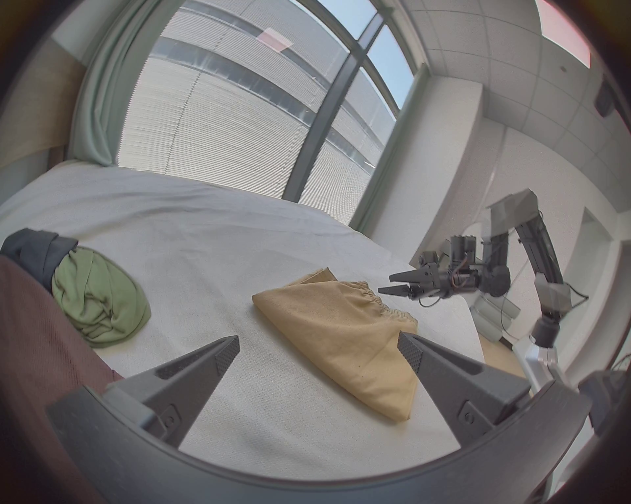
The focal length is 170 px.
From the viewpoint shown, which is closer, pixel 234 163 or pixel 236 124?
pixel 236 124

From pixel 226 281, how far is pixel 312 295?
5.51 inches

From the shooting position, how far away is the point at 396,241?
192.1 centimetres

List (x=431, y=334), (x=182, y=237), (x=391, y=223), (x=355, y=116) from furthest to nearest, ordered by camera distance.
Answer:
(x=391, y=223), (x=355, y=116), (x=431, y=334), (x=182, y=237)

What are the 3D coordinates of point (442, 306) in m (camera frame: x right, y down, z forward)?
(0.503, 0.214, 0.557)

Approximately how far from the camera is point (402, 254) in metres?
1.880

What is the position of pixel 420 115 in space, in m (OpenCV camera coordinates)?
(1.329, -1.733, 1.557)

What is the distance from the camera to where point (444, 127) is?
1.428 meters

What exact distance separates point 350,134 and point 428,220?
1253 mm

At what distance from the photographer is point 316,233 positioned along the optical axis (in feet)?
2.464

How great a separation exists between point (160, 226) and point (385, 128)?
91.48 inches

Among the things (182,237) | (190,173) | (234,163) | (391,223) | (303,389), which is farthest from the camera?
(391,223)

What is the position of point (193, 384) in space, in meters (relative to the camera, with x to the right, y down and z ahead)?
(-0.048, 0.053, 0.048)

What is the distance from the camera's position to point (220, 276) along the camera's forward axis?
25.5 cm

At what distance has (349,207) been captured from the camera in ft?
6.648

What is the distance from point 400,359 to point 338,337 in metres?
0.098

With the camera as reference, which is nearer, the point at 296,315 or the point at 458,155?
the point at 296,315

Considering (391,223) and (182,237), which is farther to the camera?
(391,223)

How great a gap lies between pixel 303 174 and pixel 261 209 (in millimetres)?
776

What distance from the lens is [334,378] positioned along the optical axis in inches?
6.52

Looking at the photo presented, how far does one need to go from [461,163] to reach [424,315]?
2.168 m

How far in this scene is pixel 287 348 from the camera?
0.638 feet

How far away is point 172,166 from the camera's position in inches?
29.53
